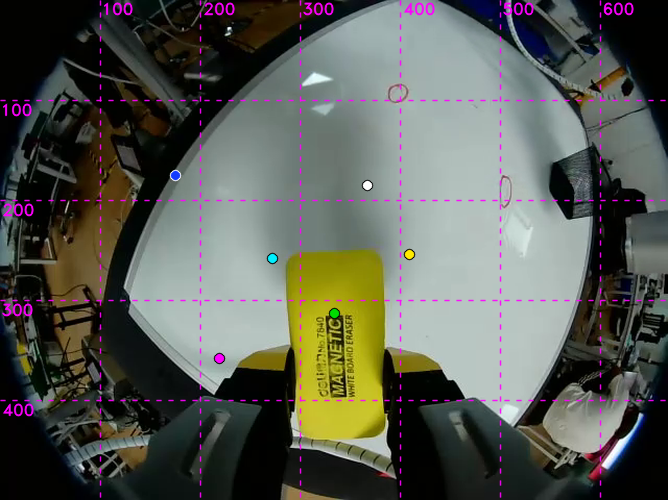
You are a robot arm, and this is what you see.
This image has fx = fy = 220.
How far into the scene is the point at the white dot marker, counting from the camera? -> about 18.5 cm
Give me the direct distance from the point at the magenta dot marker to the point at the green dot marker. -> about 15.9 cm
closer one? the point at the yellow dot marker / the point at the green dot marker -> the point at the green dot marker
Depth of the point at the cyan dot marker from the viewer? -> about 18.0 cm
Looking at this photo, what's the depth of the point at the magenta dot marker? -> about 17.5 cm
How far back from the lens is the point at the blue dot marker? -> about 17.8 cm
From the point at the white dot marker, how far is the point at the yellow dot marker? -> about 7.1 cm
